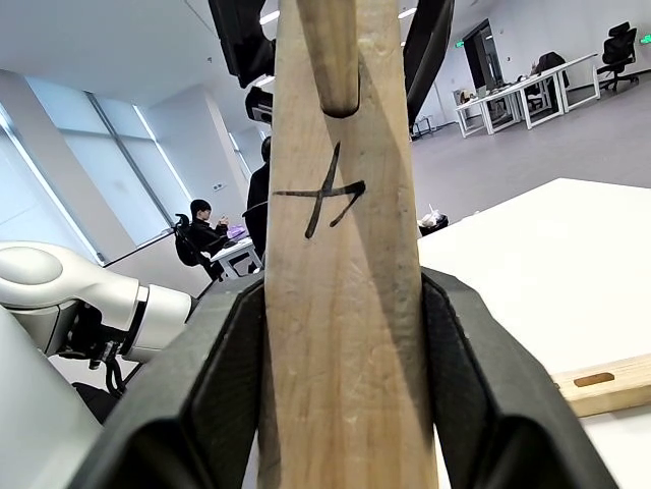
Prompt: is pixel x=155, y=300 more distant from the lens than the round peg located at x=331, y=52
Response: yes

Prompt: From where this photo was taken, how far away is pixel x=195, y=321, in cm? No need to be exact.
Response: That's 7 centimeters.

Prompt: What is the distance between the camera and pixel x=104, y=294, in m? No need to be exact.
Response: Looks like 0.30 meters.

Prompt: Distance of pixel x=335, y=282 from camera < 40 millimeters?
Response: no

